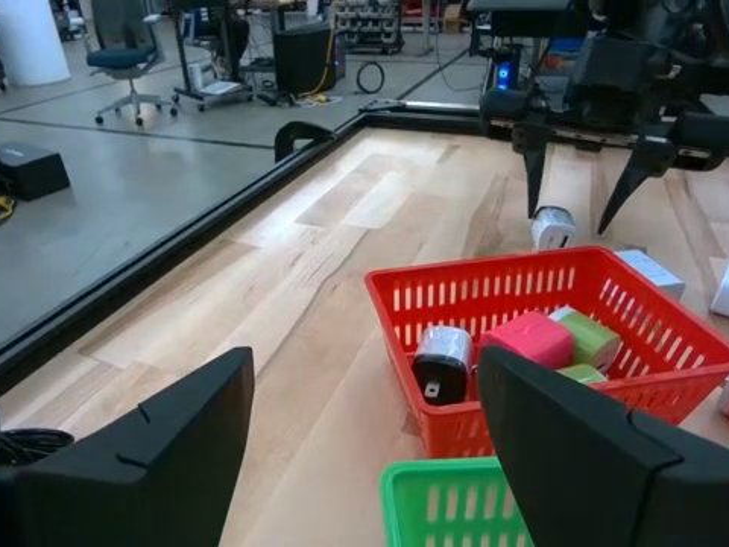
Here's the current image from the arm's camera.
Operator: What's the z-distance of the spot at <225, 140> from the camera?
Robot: 131.7in
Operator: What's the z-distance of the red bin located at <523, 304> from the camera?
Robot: 12.5in
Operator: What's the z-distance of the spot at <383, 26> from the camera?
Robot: 207.2in
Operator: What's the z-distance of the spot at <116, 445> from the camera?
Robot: 2.3in
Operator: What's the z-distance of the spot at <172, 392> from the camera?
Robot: 3.0in
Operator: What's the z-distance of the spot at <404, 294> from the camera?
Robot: 11.7in
